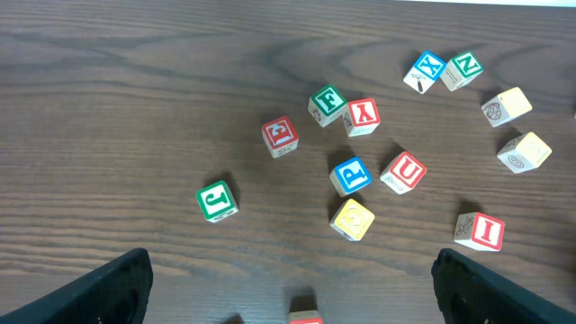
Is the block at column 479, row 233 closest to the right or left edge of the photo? Right.
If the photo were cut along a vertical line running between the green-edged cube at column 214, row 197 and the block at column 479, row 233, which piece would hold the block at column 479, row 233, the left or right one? Right.
